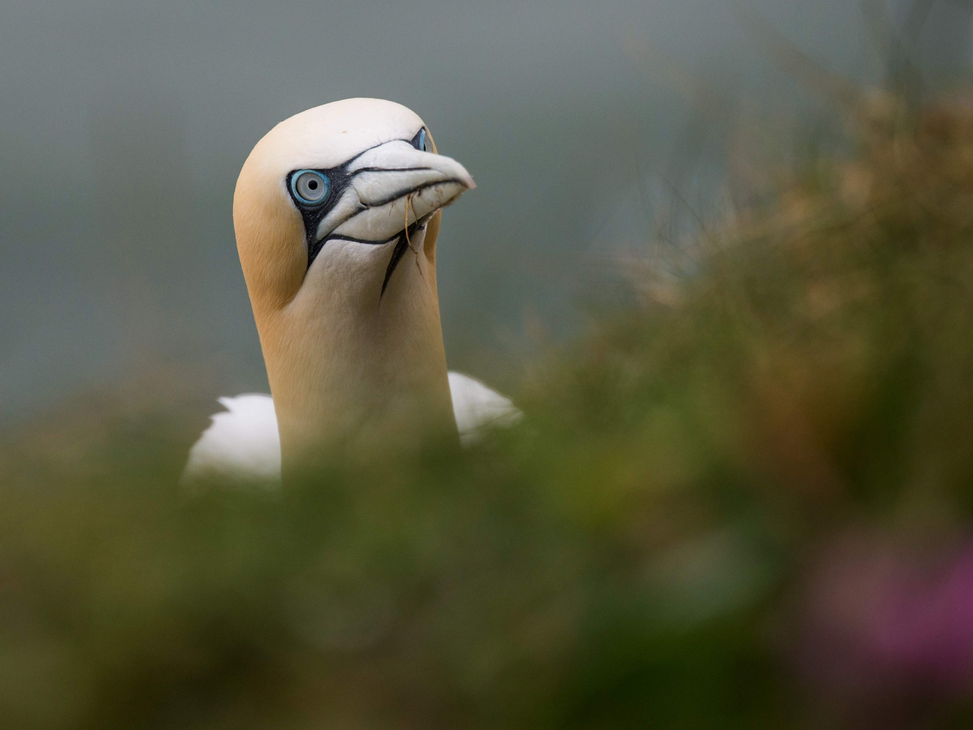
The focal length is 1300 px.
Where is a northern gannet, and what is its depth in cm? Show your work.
Position in the image: (344, 295)
Endpoints: (330, 456), (362, 99)
Apparent span = √((362 − 330)² + (456 − 99)²) = 358 px
True span ≈ 19.0 cm
Distance = focal length × true span ÷ apparent span = 1300 × 19.0 ÷ 358 = 69.0 cm
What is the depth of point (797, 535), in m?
0.308
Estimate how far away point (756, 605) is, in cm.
30.2
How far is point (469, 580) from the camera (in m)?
0.323
